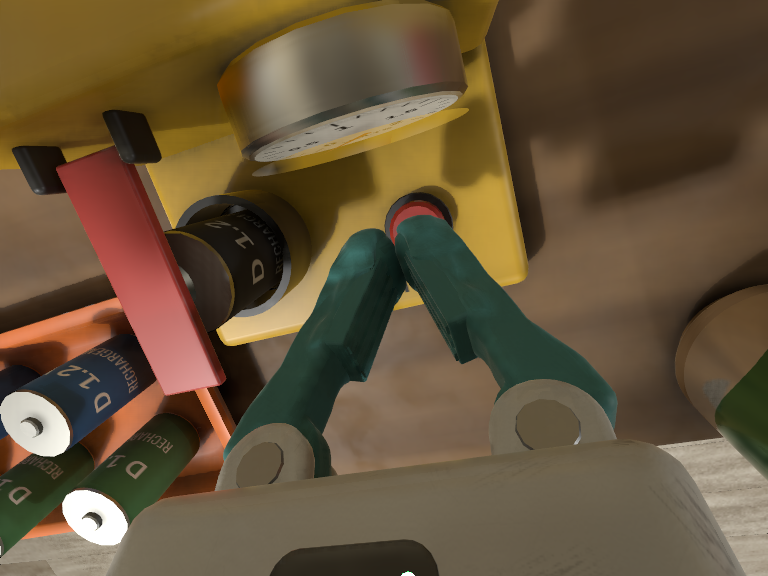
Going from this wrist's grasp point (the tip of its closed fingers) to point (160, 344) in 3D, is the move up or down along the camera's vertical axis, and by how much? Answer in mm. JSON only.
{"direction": "down", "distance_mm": 28}

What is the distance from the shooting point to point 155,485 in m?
0.200

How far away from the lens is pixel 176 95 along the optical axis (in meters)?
0.096

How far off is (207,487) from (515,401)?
8.84 inches

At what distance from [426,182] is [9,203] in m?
0.220

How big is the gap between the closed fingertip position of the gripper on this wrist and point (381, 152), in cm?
5.5

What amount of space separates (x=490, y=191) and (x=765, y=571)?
6.108 feet

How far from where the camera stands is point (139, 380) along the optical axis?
0.683 ft

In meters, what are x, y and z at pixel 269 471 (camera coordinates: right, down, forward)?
(-0.020, 0.032, 0.071)

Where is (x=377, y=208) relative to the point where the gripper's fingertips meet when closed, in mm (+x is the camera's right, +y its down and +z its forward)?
(-8, -21, 42)

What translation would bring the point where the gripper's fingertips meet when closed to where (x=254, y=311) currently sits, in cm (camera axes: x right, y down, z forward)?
(-5.6, 2.1, 3.6)

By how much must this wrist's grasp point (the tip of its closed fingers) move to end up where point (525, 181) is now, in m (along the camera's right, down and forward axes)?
(0.056, -0.034, 0.050)

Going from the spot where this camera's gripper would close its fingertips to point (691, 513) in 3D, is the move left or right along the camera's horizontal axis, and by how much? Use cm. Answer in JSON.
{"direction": "right", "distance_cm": 2.4}

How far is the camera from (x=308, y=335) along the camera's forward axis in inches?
3.79

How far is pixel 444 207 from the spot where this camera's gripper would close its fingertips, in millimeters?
46

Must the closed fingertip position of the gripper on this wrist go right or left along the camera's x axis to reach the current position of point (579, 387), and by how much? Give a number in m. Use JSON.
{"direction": "right", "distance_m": 0.028}

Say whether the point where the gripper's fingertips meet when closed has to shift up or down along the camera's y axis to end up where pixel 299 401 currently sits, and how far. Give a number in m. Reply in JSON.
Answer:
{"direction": "down", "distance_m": 0.035}

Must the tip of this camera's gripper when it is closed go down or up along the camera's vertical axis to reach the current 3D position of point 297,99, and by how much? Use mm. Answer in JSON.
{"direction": "up", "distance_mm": 26}

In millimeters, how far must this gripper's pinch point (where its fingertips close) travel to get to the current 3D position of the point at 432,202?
45

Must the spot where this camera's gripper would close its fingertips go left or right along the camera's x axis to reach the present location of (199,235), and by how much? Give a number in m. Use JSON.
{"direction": "left", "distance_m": 0.060}
